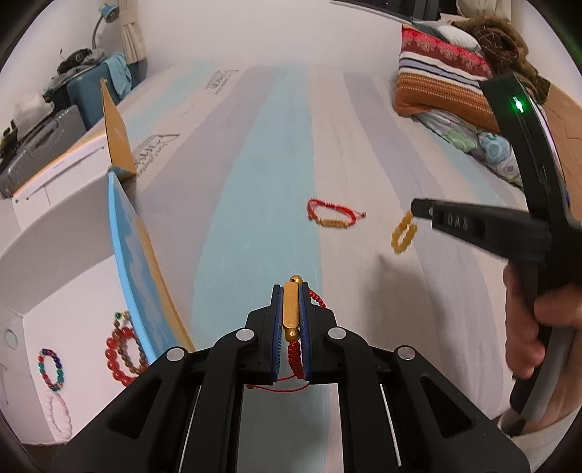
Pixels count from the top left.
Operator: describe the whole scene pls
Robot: A black gripper at the bottom holds a gold and red beaded bracelet over a surface with pale blue, grey and cream stripes, where two more bracelets lie. An open white box on the left has several bracelets in it, and a person's hand on the right grips a second black device. Striped and patterned fabric is piled at the far right, with a bin and other clutter at the far left.
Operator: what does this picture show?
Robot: It shows a black gripper with a beaded bracelet at its jaws above a striped surface, while a hand on the right holds another black device near more bracelets.
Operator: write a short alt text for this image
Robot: A black gripper holds a beaded bracelet over a striped surface with more bracelets and an open white box.
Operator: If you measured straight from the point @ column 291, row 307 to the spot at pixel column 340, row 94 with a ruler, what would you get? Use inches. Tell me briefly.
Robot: Approximately 33.1 inches.
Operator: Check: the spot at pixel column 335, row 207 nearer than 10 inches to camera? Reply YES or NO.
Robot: NO
